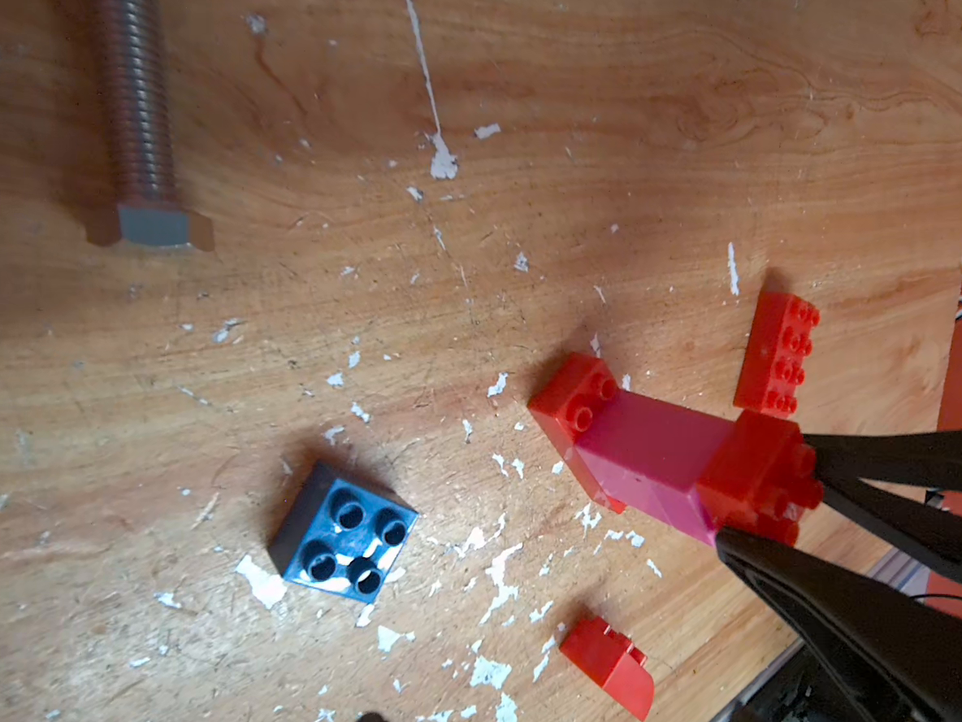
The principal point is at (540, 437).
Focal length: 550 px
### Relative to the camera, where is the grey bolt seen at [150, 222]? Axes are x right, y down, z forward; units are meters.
[-0.088, -0.043, 0.120]

